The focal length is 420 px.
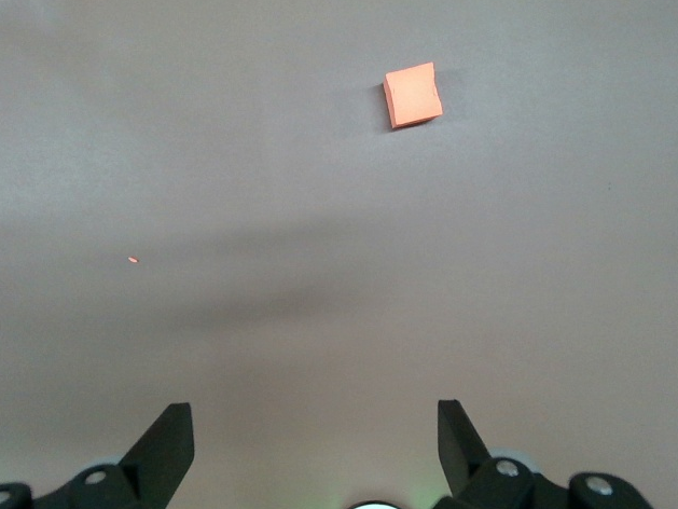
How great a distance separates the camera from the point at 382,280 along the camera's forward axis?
624 mm

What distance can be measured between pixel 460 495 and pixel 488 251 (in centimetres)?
54.6

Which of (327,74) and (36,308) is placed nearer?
(327,74)

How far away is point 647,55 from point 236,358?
2.362ft

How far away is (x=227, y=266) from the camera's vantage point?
63.4 cm

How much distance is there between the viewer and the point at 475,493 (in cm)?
9.6

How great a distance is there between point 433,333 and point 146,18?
603 millimetres

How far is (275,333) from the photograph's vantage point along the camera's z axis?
25.72 inches

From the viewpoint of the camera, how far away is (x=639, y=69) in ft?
1.77

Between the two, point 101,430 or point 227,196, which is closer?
point 227,196

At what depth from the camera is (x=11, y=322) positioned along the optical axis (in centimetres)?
67.5

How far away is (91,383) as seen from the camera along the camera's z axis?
693 mm

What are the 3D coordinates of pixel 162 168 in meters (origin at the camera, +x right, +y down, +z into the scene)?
(-0.256, -0.125, 0.606)

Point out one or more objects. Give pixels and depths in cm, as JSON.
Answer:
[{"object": "orange block", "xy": [414, 94], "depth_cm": 52.6}]

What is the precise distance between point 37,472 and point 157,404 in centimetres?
27.3

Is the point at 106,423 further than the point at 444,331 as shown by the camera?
Yes

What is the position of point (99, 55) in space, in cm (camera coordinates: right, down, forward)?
(-33.1, -27.5, 57.5)

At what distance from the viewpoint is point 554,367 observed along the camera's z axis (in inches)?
25.15
